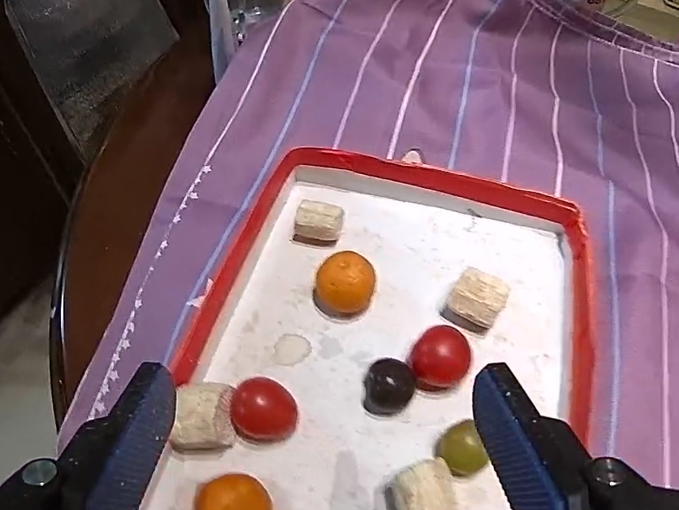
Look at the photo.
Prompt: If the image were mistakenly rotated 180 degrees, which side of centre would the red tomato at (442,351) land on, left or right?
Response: Left.

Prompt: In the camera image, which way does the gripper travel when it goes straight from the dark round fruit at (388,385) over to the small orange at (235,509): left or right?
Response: Left.

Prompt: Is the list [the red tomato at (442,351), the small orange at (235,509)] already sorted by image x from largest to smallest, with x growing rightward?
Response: Yes.

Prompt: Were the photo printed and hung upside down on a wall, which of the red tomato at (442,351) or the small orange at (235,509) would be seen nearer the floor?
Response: The red tomato.

